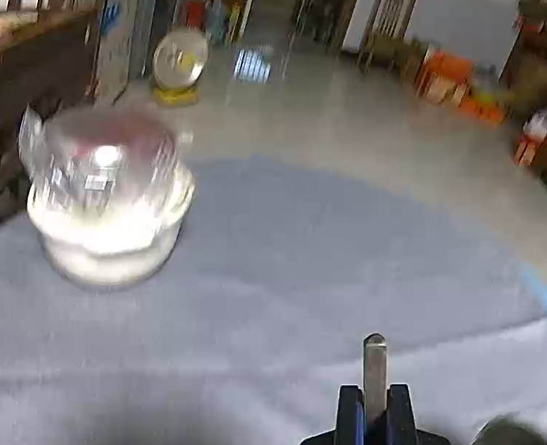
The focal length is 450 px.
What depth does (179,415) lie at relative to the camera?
359mm

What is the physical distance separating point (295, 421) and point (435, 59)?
423.6cm

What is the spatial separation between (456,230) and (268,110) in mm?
2214

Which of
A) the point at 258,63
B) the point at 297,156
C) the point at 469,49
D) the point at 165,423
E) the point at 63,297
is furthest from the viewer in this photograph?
the point at 469,49

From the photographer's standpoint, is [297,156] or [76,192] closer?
[76,192]

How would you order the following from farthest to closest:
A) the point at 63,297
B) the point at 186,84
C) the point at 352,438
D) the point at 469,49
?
the point at 469,49, the point at 186,84, the point at 63,297, the point at 352,438

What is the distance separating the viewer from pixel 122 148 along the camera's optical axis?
409 mm

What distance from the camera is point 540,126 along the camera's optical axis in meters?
2.908

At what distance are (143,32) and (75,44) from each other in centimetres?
205.3

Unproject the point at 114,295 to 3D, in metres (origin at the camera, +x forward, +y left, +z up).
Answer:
(0.462, 0.175, -0.073)

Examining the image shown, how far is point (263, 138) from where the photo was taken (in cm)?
240.6

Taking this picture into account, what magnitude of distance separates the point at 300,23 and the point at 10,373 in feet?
17.394

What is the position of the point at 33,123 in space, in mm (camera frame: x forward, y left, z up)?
(402, 247, 105)

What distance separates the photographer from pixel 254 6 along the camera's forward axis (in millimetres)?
4866

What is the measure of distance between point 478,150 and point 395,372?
3.075 metres

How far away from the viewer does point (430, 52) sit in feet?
12.971

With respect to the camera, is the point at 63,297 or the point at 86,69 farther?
the point at 86,69

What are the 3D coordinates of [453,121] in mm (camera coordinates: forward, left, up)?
(3573, -1501, 907)

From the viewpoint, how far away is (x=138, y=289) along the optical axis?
47.5cm

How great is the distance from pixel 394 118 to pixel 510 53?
2.307 metres

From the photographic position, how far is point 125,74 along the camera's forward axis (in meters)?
2.468

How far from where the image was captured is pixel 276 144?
236.8 cm
